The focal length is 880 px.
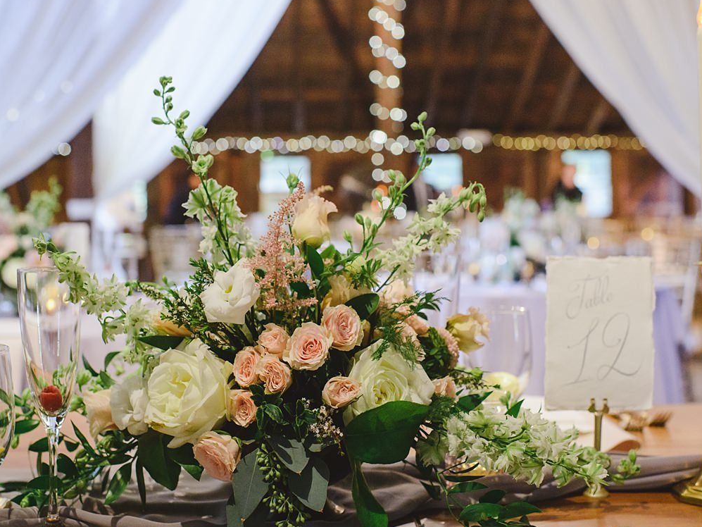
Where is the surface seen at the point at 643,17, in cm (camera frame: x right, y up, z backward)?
(111, 94, -337)

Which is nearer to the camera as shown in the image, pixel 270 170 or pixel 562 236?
pixel 562 236

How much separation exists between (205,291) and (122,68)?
7.27ft

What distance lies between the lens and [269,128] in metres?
13.9

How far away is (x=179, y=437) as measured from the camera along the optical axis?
2.90 ft

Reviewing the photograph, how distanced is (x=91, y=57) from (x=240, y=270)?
7.22ft

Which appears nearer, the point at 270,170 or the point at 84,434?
the point at 84,434

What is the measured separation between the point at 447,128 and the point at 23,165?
11.5m

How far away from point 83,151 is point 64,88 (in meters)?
2.10

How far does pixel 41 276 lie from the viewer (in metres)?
0.95

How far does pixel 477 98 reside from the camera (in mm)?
13671

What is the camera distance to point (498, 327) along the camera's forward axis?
123cm

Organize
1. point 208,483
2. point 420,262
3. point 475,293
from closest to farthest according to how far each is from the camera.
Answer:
point 208,483, point 420,262, point 475,293

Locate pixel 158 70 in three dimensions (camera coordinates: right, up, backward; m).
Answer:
(-0.90, 0.90, -4.05)

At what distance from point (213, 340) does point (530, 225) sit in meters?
3.59

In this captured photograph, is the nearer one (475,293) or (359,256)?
(359,256)

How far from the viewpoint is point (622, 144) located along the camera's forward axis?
46.8 ft

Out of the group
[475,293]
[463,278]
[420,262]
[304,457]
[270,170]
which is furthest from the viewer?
[270,170]

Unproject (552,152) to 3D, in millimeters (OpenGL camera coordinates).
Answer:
(3238, 1789, -14235)

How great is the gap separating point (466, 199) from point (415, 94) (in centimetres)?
1278

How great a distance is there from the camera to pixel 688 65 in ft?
11.5

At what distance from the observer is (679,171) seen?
3773mm

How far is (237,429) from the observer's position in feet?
3.02
